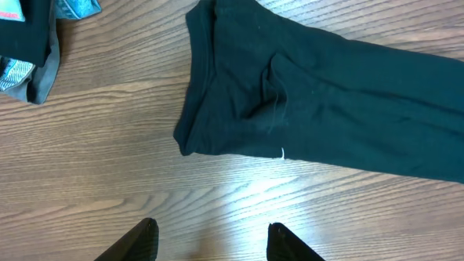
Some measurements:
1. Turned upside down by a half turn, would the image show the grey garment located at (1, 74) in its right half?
Yes.
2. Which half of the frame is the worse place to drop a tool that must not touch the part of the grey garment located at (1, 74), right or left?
Left.
